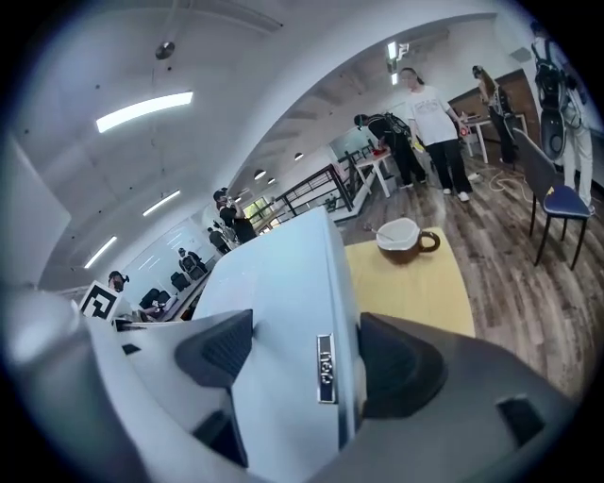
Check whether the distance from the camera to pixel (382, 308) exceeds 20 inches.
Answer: no
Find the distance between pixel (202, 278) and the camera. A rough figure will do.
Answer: 156 centimetres
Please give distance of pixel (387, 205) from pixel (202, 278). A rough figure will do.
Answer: 298 centimetres
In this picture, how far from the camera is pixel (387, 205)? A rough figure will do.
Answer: 218 centimetres
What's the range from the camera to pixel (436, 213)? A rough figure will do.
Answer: 132 centimetres
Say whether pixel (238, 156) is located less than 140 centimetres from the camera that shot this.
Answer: no
